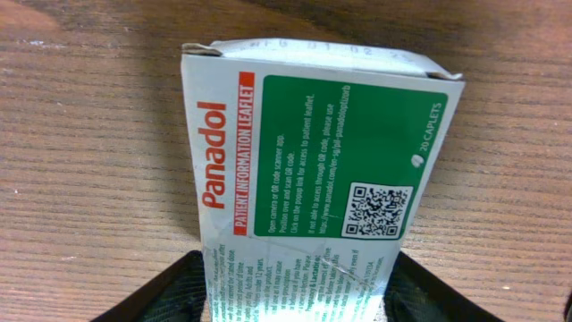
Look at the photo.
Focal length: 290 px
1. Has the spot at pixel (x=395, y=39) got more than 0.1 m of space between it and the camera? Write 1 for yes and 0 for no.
0
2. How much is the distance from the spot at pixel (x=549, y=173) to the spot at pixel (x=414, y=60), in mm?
roughly 75 mm
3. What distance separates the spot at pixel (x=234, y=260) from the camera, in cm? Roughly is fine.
I'd estimate 7 cm.
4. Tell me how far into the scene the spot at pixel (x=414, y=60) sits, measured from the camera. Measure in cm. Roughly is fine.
It's about 5 cm away.
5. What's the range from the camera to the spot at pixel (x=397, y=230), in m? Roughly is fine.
That's 0.07 m.
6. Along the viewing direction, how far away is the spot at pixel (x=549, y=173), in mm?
It's roughly 92 mm from the lens.
